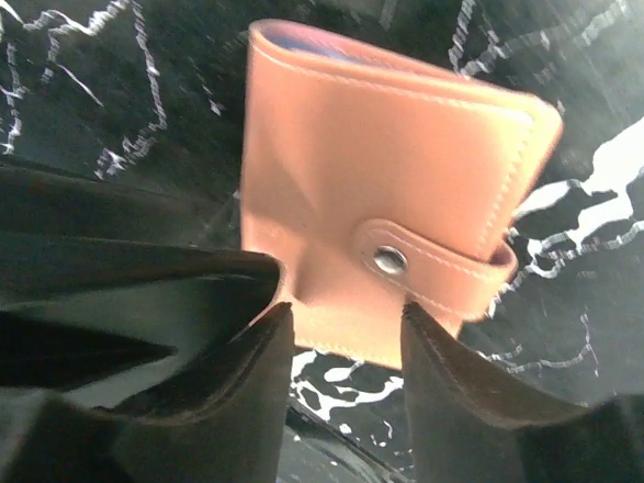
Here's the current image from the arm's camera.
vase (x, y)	No vase in view.
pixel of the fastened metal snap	column 390, row 260
